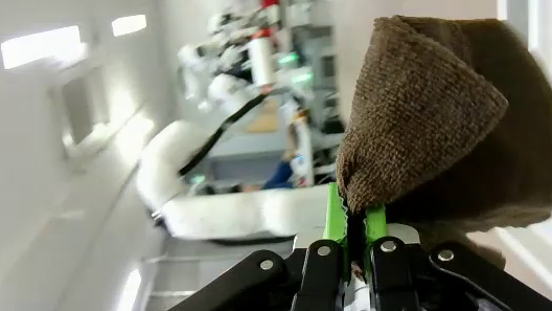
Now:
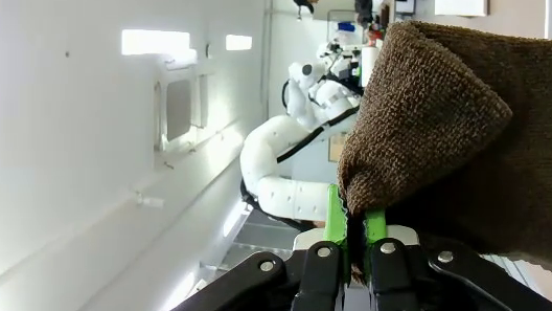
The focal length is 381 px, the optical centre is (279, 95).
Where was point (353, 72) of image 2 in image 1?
[247, 62]
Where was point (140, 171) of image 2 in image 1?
[53, 186]
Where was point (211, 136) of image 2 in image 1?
[119, 129]
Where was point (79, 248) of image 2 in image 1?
[14, 285]
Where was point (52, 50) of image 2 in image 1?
out of view
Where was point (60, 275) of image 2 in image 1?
out of view
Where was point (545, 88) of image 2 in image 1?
moved
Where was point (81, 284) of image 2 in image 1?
out of view
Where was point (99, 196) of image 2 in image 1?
[18, 225]
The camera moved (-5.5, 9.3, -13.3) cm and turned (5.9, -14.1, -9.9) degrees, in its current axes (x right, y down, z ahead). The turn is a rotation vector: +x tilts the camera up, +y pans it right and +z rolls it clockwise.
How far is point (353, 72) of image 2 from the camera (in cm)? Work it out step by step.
Match in image 1: (247, 62)
Lens distortion: small
With the camera's turn undone = (247, 62) rotated by (-5.9, 14.1, 9.9) degrees = (344, 104)
Shift in y = 104 − 72 = 32 px
Pixels from centre = 104 − 95 = 9 px
Depth = (focal length × move down − pixels from centre × move ahead) / shift = (381 × 9.3 − 9 × (-13.3)) / 32 = (3543.3 − (-119.7)) / 32 = 3663 / 32 = 114.5 cm
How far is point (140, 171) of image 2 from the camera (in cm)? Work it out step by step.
Match in image 1: (53, 186)
Lens distortion: too large to triangulate
Estimated depth ≈ 276.2 cm
